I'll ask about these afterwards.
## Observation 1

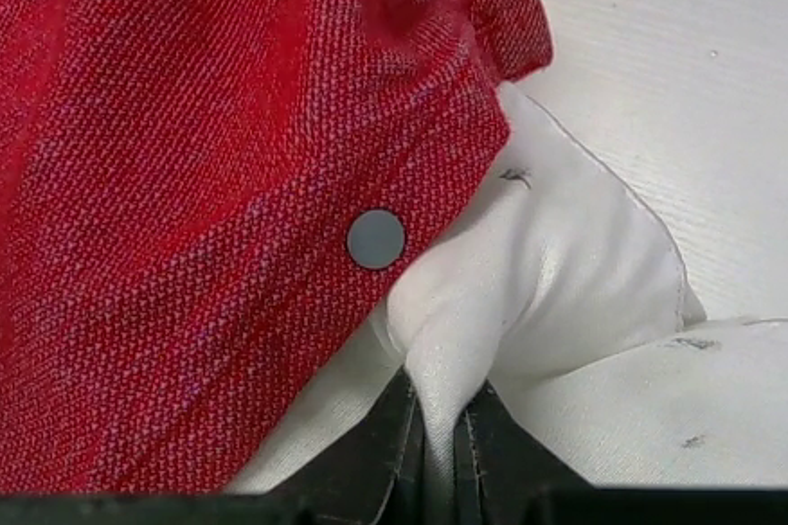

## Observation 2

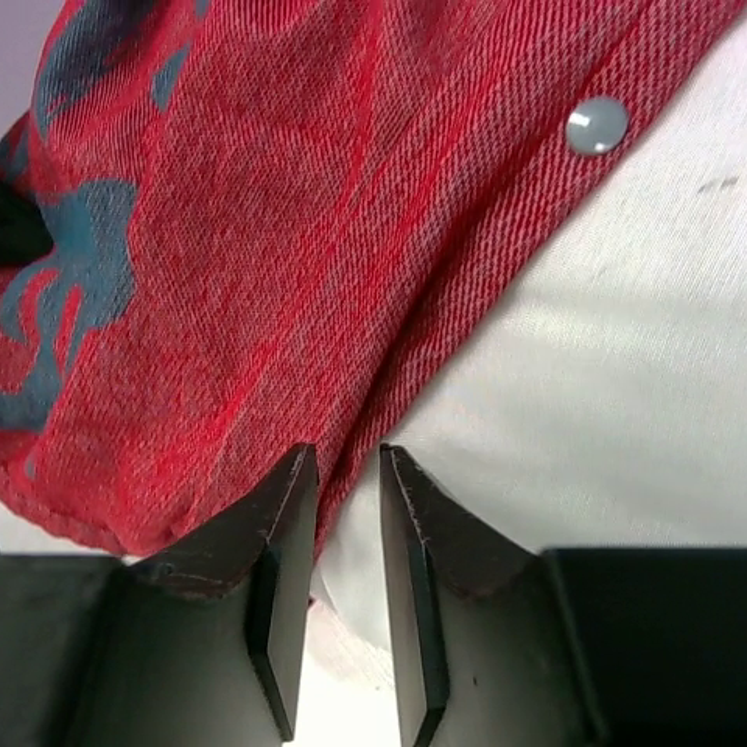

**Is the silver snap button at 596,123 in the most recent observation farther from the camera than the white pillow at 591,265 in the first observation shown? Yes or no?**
no

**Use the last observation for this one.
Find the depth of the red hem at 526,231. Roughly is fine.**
~5 inches

